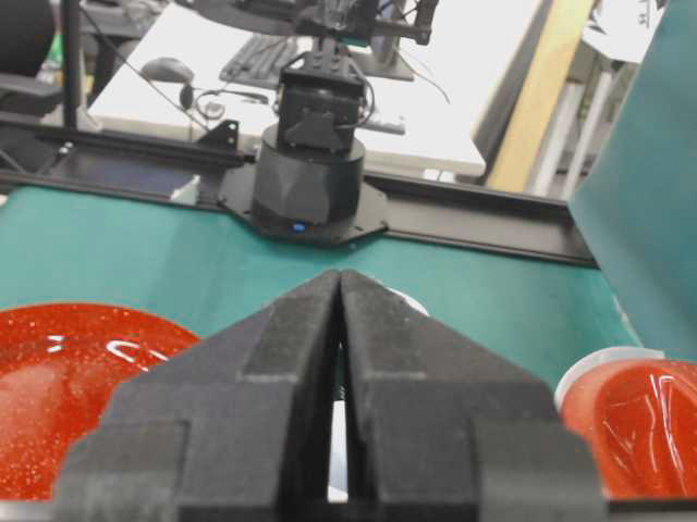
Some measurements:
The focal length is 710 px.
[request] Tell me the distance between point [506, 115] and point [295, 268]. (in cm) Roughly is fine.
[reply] 155 centimeters
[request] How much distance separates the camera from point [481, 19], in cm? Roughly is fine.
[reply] 200 centimeters
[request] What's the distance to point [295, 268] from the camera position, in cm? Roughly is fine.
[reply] 75 centimeters
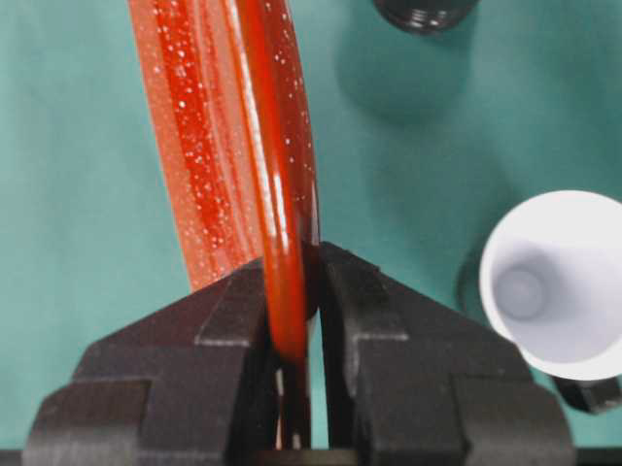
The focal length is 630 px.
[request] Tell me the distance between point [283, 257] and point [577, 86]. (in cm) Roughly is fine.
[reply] 32 centimeters
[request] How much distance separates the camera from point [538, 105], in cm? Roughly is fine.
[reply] 36 centimeters
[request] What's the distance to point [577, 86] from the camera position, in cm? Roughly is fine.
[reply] 36 centimeters
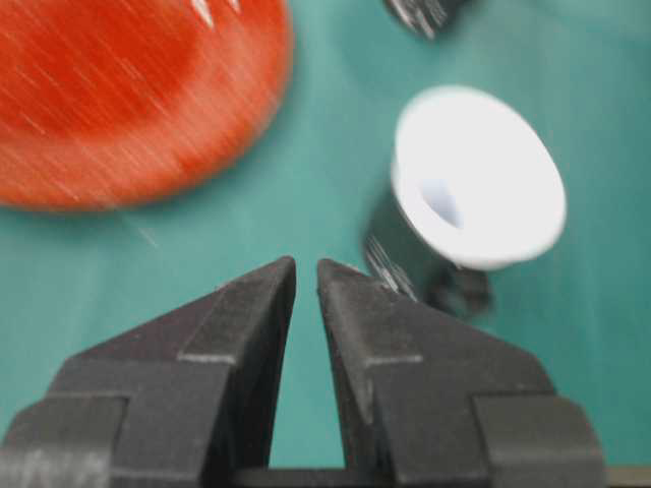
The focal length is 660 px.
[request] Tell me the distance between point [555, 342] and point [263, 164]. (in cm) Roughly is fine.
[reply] 20 centimeters
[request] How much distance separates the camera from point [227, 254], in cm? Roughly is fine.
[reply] 35 centimeters
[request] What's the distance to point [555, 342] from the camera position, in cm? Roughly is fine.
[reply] 38 centimeters
